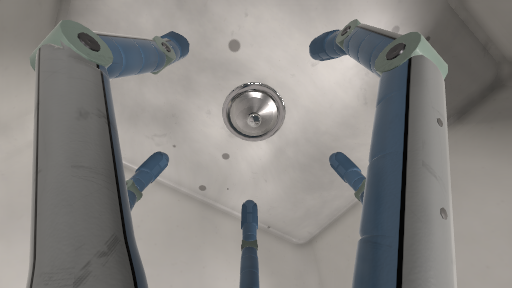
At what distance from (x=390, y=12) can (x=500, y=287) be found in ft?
1.030

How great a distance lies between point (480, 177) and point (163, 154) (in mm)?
369

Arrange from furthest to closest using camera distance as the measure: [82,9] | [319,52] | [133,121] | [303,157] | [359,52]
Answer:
[303,157] > [133,121] > [82,9] > [319,52] > [359,52]

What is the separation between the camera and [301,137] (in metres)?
0.348

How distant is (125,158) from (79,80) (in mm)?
352

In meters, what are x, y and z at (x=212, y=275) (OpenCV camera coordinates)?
(-0.062, 0.187, 0.320)

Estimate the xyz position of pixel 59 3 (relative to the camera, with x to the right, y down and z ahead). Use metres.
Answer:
(-0.217, -0.155, 0.249)

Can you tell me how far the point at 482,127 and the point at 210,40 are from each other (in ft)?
1.235

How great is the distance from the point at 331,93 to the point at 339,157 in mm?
163

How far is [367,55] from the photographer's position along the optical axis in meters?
0.080

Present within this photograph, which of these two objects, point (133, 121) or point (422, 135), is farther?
point (133, 121)

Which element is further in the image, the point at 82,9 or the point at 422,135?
the point at 82,9

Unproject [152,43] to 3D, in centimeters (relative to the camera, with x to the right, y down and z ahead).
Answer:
(-4.4, -4.2, 9.5)

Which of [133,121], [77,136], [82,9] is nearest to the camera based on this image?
[77,136]

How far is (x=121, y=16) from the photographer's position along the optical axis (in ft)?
0.857

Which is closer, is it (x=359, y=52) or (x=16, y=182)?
(x=359, y=52)

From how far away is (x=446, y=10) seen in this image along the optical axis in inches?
10.47

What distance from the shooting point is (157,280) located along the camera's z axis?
0.905 ft

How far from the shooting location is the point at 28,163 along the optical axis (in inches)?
11.14

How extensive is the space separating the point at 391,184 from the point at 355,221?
0.405m

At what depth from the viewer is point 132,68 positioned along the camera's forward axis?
8.0 cm

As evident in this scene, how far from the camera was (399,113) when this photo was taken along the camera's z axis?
0.172ft

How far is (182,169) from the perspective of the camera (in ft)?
1.222
